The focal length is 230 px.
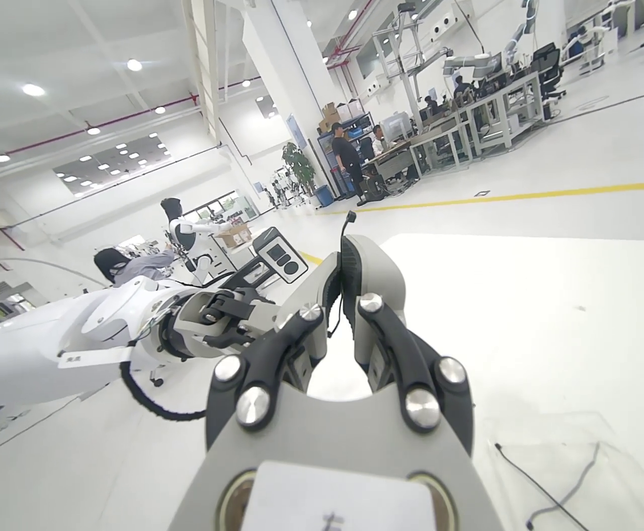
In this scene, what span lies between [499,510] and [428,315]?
0.25 metres

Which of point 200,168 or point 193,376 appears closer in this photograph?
point 193,376

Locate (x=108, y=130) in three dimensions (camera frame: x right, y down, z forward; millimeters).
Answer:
(-5472, -2778, 5276)

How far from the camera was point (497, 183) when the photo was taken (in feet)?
7.88

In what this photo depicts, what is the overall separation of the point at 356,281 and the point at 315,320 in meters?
0.03

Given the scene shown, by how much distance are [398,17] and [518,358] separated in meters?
4.76

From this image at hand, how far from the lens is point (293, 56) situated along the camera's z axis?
158.73 inches

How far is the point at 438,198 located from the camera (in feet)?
9.28

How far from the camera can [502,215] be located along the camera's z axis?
186.6 centimetres

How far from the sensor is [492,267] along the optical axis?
0.44 meters

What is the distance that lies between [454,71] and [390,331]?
4.31 m

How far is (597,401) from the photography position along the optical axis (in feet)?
0.73

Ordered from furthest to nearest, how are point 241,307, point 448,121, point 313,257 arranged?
point 448,121 > point 313,257 > point 241,307

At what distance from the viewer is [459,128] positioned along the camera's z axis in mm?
3442

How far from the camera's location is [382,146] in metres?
4.04

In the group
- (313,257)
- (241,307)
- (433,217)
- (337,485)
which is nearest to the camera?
(337,485)

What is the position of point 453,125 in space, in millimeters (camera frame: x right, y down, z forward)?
(1740, -1916, 3482)

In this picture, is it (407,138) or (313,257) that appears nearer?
(313,257)

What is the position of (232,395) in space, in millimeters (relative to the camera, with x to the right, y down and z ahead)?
(-30, 41, 61)

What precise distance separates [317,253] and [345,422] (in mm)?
2965

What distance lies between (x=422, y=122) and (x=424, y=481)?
4710mm

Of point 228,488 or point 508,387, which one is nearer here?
point 228,488

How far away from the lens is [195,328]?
0.625 ft
